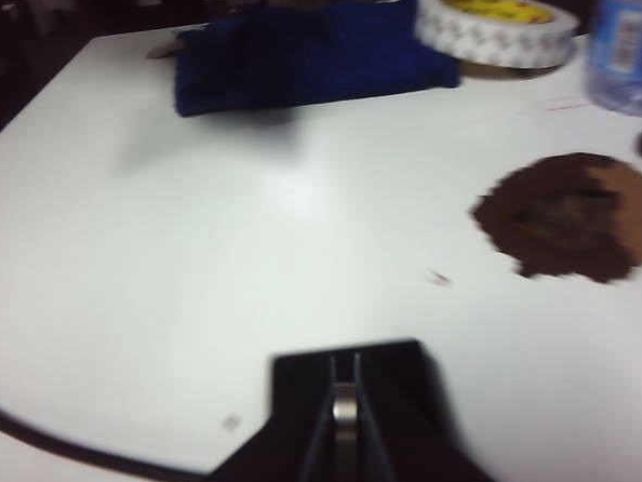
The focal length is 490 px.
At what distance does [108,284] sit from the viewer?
0.223 metres

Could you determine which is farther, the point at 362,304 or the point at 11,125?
the point at 11,125

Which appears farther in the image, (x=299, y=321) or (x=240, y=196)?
(x=240, y=196)

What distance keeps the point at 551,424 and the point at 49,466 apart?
15.8 centimetres

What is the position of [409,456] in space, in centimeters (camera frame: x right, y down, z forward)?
(1.1, 2.8, 6.3)

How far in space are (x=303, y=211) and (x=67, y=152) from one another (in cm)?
19.1

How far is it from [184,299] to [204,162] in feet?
0.392

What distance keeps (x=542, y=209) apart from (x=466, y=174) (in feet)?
0.144

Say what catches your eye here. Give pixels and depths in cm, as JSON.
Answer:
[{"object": "small silver USB flash drive", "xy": [344, 406], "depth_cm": 9.2}, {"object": "blue cloth", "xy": [307, 56], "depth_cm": 38.5}, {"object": "tape roll", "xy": [496, 24], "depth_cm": 32.1}]

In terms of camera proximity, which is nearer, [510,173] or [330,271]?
[330,271]

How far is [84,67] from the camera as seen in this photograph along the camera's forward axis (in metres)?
0.476

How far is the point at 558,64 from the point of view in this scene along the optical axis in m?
0.343

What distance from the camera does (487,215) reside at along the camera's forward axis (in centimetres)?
22.5

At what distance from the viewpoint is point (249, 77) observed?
376 mm

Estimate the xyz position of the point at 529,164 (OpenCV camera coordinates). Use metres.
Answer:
(0.109, -0.040, 0.255)

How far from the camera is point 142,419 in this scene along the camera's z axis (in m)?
0.168

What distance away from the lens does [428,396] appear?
137 mm

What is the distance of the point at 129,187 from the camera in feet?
0.951
